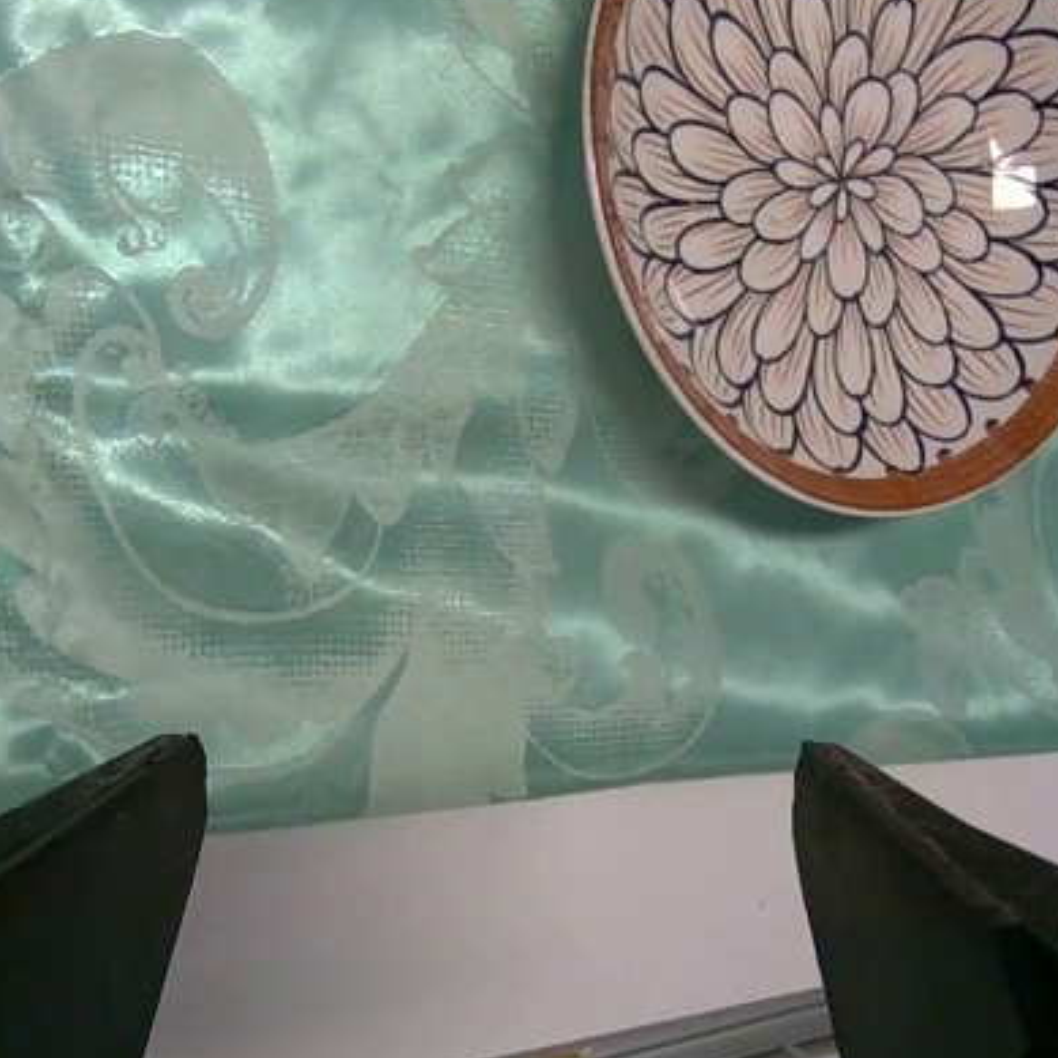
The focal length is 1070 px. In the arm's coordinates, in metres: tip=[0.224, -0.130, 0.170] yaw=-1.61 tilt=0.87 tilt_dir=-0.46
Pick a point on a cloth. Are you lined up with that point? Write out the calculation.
Cloth: pixel (210, 395)
Going straight down, the gripper lands at: (267, 647)
Gap right in the picture ≈ -0.014 m
Gap up in the picture ≈ 0.066 m
Picture right, in the arm's axes = (cos(yaw), sin(yaw)) = (cos(-1.61), sin(-1.61)) = (-0.039, -0.999)
Picture up, in the arm's axes = (-sin(yaw), cos(yaw)) = (0.999, -0.039)
Move = gap right × picture right + gap up × picture up = -0.014 × (-0.039, -0.999) + 0.066 × (0.999, -0.039) = (0.066, 0.011) m
Goal = tip + move = (0.224, -0.130) + (0.066, 0.011) = (0.290, -0.119) m
Distance to move = √(0.066² + 0.011²) = 0.067 m
Lined up (within 0.02 m)? 0.067 ≥ 0.02, so no
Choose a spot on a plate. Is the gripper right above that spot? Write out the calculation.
Plate: pixel (868, 186)
Going straight down, the gripper lands at: (267, 647)
Gap right in the picture ≈ 0.187 m
Gap up in the picture ≈ 0.139 m
Picture right, in the arm's axes = (cos(yaw), sin(yaw)) = (cos(-1.61), sin(-1.61)) = (-0.039, -0.999)
Picture up, in the arm's axes = (-sin(yaw), cos(yaw)) = (0.999, -0.039)
Move = gap right × picture right + gap up × picture up = 0.187 × (-0.039, -0.999) + 0.139 × (0.999, -0.039) = (0.132, -0.192) m
Goal = tip + move = (0.224, -0.130) + (0.132, -0.192) = (0.356, -0.322) m
Distance to move = √(0.132² + (-0.192)²) = 0.233 m
Lined up (within 0.02 m)? 0.233 ≥ 0.02, so no
